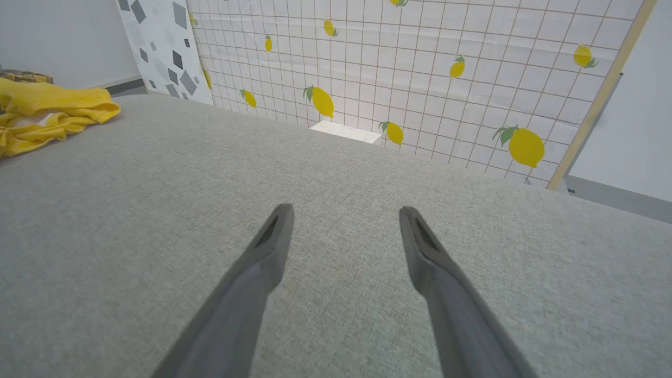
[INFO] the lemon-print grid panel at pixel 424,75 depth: 67 cm
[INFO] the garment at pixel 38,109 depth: 28 cm
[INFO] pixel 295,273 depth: 15 cm
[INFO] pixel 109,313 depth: 13 cm
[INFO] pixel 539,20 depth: 50 cm
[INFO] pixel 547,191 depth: 23 cm
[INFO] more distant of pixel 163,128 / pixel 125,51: Pixel 125,51
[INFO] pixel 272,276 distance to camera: 9 cm
